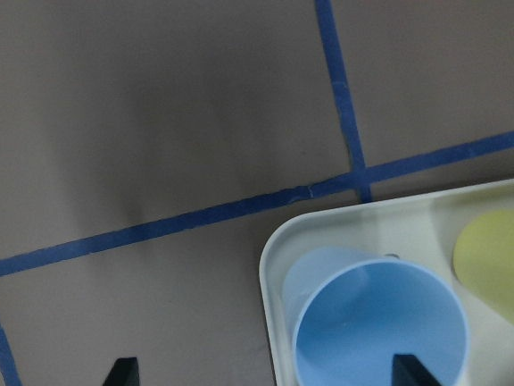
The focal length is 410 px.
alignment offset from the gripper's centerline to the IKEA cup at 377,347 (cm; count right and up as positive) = (7, -3)
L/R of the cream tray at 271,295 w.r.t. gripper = right
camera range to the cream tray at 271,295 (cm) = 25
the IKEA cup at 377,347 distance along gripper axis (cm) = 8
